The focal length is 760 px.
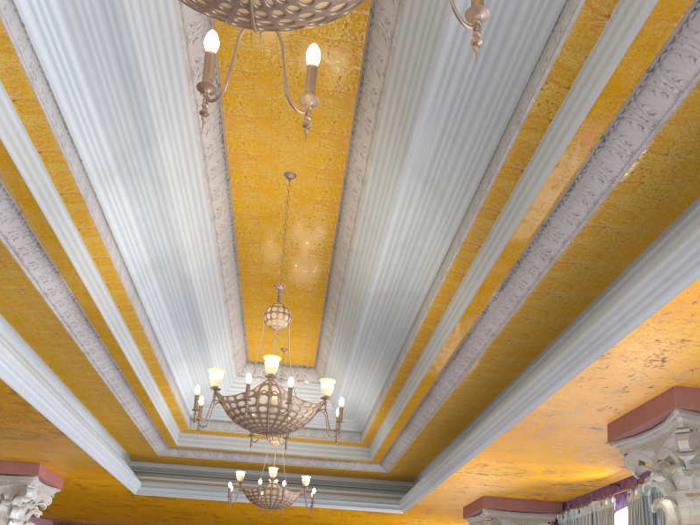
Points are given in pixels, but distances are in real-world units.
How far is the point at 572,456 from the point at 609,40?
4528 mm

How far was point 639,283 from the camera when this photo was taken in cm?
396

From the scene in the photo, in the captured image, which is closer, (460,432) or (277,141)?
(277,141)

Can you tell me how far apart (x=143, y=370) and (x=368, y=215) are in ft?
10.8

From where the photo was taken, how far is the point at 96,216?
5361 millimetres

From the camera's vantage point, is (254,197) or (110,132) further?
(254,197)

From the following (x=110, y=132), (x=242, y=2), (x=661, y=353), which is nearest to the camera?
(x=242, y=2)

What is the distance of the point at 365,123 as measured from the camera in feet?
17.7

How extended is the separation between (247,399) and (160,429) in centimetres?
535

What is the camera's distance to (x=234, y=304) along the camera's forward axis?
829cm

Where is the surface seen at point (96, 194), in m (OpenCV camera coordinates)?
(-1.69, -0.42, 5.34)

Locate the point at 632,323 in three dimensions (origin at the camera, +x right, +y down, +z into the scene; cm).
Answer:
(153, 32, 412)

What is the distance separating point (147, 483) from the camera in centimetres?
1071

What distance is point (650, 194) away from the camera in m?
4.01

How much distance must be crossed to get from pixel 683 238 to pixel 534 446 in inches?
139

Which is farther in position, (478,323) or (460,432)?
(460,432)

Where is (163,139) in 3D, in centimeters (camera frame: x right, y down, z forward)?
(-117, -74, 511)

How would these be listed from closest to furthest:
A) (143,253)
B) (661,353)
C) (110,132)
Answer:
(661,353), (110,132), (143,253)

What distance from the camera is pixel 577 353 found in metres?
4.74

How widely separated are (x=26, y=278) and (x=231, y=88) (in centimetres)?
191

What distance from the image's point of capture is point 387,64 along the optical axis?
4.76m

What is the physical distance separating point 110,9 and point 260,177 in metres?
2.25

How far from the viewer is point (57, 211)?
5017 mm
